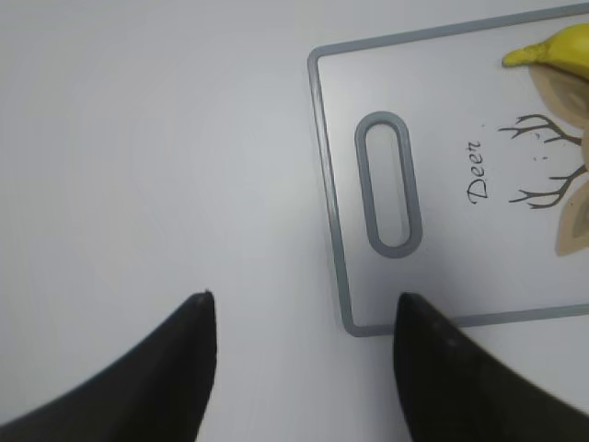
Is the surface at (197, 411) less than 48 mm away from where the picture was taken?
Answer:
no
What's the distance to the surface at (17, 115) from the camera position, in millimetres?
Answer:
372 mm
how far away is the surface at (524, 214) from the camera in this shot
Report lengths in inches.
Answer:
12.8 in
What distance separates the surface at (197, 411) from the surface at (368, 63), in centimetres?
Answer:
28.6 cm
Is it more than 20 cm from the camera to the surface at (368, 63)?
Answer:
yes
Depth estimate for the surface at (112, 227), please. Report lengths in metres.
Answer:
0.365 m
